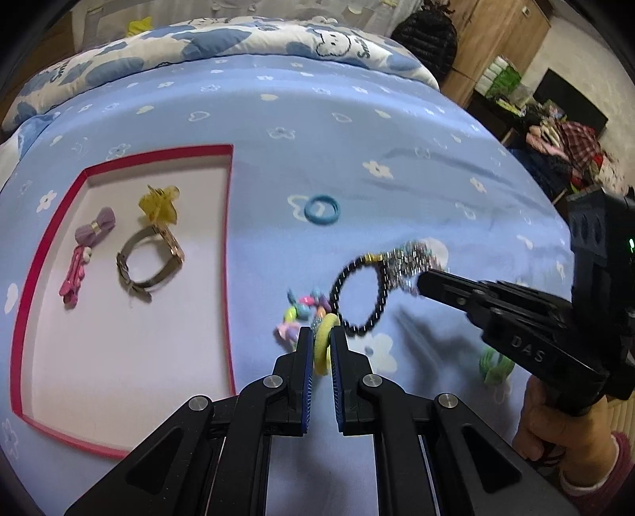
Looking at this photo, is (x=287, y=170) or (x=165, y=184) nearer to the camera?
(x=165, y=184)

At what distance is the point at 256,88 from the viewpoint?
15.08 inches

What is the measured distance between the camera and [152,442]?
42mm

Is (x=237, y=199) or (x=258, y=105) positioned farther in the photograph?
(x=258, y=105)

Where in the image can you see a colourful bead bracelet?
[304, 310]

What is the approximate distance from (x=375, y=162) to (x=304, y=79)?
373 millimetres

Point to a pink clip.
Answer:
[73,280]

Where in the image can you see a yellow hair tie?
(323, 349)

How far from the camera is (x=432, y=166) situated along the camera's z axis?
14.08 inches

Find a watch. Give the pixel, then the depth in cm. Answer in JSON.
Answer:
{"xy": [153, 258], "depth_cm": 16.6}

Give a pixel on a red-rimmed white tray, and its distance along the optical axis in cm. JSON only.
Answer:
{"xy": [198, 278], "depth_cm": 16.8}

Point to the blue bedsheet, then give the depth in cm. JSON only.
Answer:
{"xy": [356, 139], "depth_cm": 33.7}

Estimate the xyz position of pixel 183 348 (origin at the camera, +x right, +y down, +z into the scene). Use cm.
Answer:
(-9.1, 5.0, 13.8)

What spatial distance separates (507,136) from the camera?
1.238 meters

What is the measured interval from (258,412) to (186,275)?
14.0 centimetres

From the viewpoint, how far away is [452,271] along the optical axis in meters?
0.234

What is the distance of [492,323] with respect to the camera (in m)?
0.103

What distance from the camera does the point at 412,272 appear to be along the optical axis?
0.218 m

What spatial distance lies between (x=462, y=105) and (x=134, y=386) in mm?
2411

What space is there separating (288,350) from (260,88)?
0.494 metres

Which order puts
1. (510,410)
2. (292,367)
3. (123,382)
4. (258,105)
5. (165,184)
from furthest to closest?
(258,105), (165,184), (510,410), (123,382), (292,367)

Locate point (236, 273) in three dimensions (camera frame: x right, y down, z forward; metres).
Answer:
(-0.064, 0.001, 0.178)

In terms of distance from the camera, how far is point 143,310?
14.3cm
